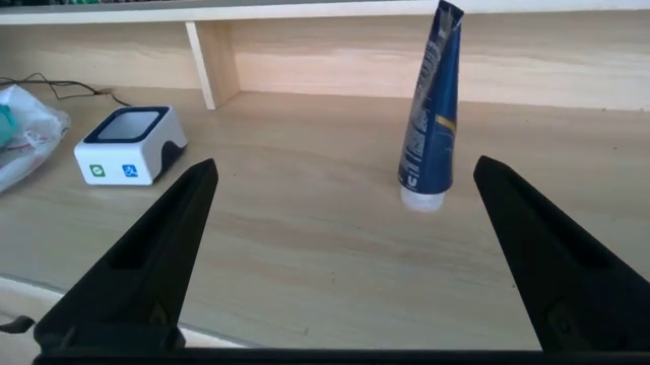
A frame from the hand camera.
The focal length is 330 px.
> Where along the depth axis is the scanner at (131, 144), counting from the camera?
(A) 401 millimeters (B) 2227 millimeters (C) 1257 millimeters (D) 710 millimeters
(A)
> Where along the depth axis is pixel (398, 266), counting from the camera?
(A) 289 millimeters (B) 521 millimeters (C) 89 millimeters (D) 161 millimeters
(A)
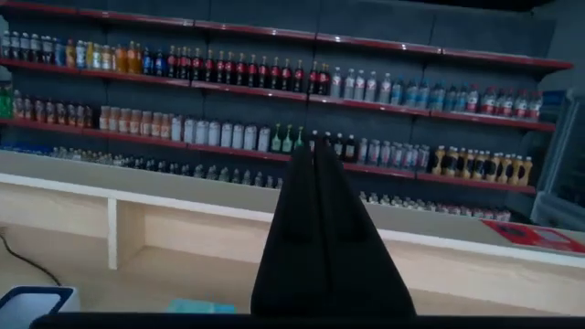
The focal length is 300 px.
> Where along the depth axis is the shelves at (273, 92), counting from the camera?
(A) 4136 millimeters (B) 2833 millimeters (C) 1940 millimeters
(C)
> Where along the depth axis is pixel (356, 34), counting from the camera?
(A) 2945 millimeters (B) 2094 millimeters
(B)
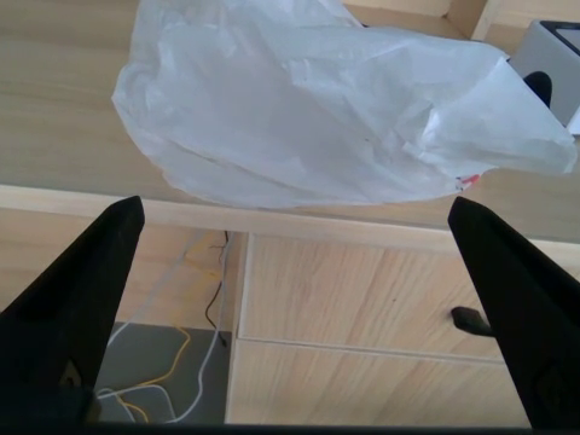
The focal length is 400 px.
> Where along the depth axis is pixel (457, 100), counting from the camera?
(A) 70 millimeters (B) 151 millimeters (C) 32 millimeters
(B)
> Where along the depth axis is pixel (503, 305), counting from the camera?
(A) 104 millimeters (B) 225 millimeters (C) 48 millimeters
(A)
